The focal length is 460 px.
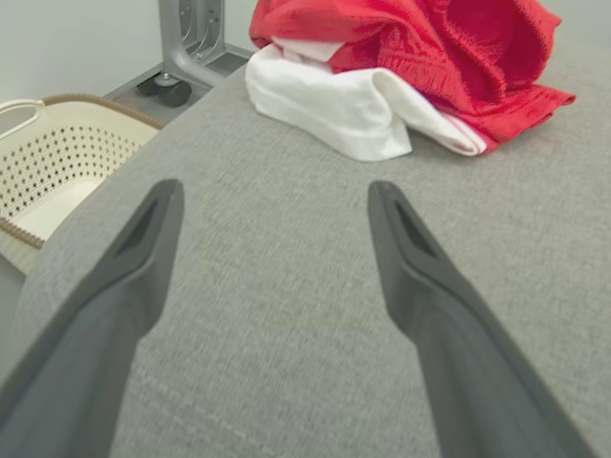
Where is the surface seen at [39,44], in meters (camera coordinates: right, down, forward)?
(-0.375, -0.258, 0.585)

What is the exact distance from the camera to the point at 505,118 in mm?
285

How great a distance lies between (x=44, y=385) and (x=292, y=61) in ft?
0.849

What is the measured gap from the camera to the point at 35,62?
0.593m

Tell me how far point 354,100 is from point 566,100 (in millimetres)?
143

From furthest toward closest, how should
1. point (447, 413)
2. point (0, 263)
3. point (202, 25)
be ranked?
point (202, 25) > point (0, 263) > point (447, 413)

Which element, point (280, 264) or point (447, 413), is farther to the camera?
point (280, 264)

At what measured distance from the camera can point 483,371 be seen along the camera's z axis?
0.229 feet

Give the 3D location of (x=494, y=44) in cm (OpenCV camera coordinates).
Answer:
(12.0, -11.7, 29.0)

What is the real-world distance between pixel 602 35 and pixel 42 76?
0.834 m

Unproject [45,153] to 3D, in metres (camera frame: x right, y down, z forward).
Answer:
(-0.389, -0.112, 0.645)

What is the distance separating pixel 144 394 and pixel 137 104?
0.814 metres

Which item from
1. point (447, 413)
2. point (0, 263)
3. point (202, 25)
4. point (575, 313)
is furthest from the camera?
point (202, 25)

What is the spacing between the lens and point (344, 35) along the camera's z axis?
0.865ft

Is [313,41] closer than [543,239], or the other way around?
[543,239]

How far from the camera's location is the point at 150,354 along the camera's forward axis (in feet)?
0.662

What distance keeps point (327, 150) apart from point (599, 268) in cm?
15.0

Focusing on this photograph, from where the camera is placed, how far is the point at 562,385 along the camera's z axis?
202mm

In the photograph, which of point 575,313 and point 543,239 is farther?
point 543,239

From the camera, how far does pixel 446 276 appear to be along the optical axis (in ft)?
0.267

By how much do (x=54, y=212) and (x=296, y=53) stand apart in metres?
0.544

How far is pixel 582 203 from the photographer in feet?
0.870

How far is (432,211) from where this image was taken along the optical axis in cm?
25.1
